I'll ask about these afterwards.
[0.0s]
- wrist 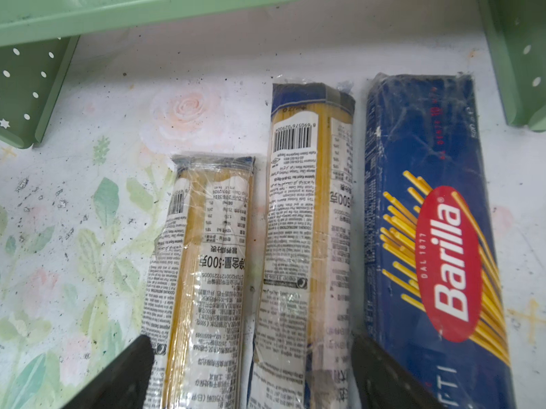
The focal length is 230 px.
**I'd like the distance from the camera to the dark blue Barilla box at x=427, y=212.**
Its depth is about 0.152m.

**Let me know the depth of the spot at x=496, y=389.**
Roughly 0.123m.

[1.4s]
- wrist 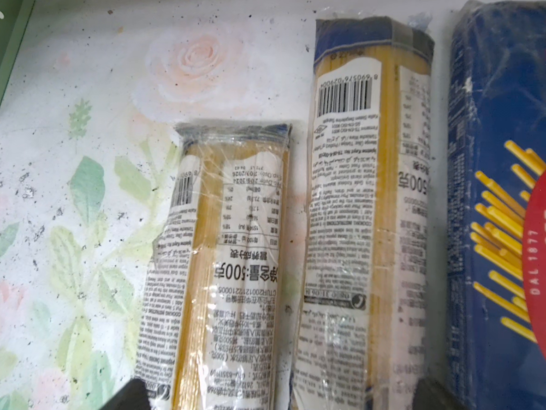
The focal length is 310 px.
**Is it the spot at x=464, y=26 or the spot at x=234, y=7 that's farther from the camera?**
Probably the spot at x=234, y=7.

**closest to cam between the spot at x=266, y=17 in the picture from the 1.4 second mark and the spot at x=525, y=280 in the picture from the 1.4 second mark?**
The nearer one is the spot at x=525, y=280 in the picture from the 1.4 second mark.

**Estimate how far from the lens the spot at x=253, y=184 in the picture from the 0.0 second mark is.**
Depth: 0.216m.

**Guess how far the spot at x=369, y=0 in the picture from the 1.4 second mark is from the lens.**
Depth: 0.231m.

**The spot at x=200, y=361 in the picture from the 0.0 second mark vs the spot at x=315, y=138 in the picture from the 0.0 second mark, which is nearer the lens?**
the spot at x=200, y=361 in the picture from the 0.0 second mark

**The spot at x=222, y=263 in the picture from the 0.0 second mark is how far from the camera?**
Its depth is about 0.170m.

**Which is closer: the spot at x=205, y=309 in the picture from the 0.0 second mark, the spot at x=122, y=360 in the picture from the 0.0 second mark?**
Looks like the spot at x=122, y=360 in the picture from the 0.0 second mark.

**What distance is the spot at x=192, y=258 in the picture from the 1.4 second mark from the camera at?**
Roughly 0.170m from the viewpoint.

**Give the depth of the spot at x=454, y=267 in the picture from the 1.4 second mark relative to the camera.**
It's about 0.145m away.

